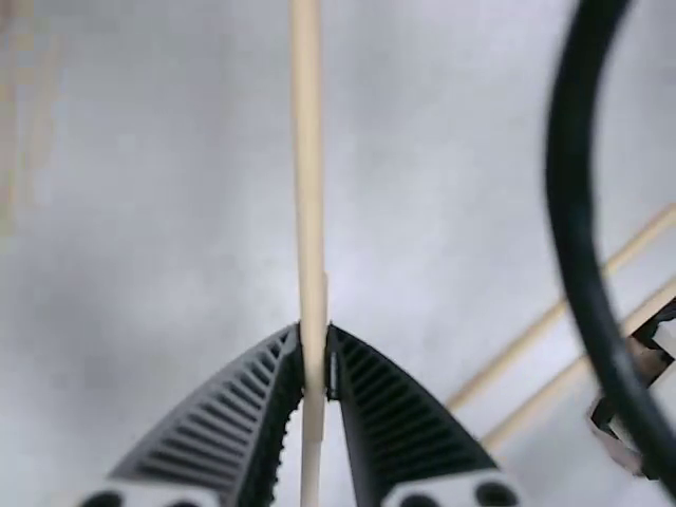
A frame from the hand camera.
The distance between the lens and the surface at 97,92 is 5.7 inches.
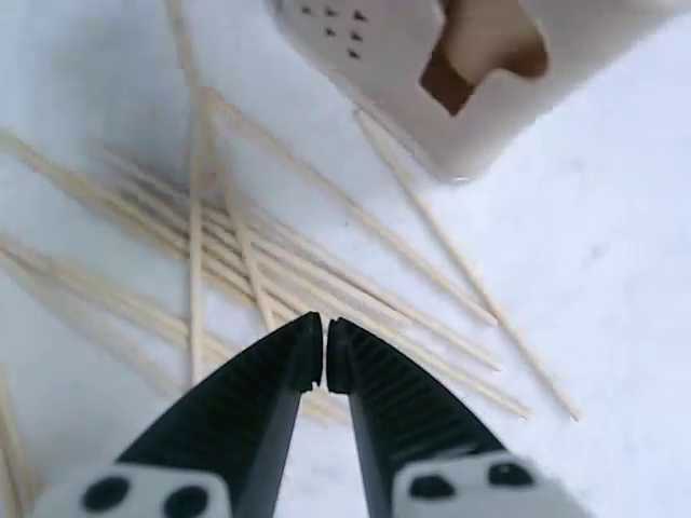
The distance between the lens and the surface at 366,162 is 10.4 inches.
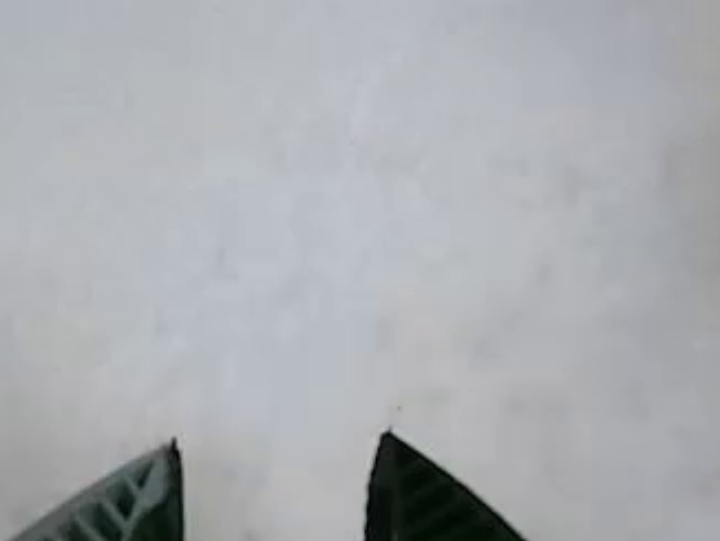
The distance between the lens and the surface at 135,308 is 9.5 inches.
